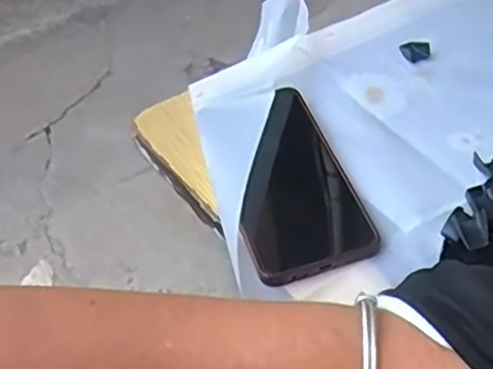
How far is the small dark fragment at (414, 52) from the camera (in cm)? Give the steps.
Edges: (399, 51), (430, 51)
Physical size ≈ 2.5 cm
Apparent size = 430 − 399 = 31 px
Focal length ≈ 680 px
Depth = focal length × physical size ÷ apparent size = 680 × 2.5 ÷ 31 = 54.8 cm
